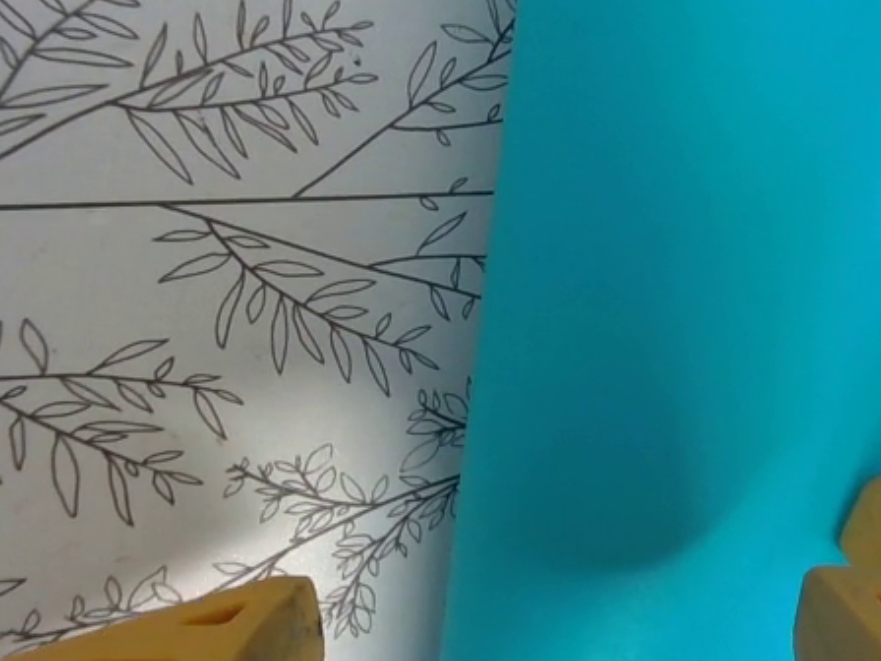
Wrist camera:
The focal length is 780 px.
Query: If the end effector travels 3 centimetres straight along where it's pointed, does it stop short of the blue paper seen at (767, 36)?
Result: Yes.
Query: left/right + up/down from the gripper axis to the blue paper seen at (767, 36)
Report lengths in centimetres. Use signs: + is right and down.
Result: (2.9, -6.1)
